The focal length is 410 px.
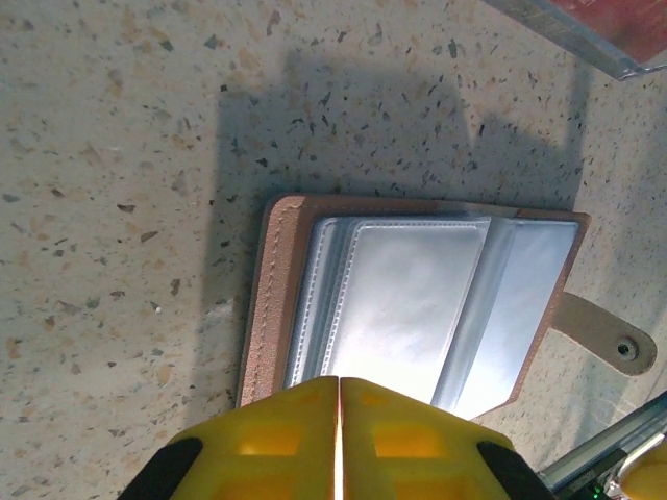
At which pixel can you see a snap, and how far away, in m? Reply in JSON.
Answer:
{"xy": [627, 350], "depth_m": 0.177}

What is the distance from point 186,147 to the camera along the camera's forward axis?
0.085 m

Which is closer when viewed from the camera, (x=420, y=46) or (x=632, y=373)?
(x=420, y=46)

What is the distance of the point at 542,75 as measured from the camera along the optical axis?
0.137 metres

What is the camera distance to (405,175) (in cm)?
12.1

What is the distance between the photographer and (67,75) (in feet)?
0.229

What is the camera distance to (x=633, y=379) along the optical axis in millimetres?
369

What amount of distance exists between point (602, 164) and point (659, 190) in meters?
0.080

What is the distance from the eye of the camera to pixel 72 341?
0.286ft

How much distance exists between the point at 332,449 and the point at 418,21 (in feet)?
0.331

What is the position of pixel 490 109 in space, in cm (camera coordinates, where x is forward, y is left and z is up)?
(13.0, -5.1, 4.5)

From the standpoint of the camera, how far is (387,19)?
0.323 ft

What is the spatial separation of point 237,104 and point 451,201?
0.254 ft

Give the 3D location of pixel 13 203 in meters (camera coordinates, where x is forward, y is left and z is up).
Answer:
(0.072, 0.058, 0.008)

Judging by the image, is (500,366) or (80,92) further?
(500,366)

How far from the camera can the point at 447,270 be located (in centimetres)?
12.9

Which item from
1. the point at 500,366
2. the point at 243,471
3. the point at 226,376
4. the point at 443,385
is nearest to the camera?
the point at 243,471

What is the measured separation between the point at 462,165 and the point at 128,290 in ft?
0.343
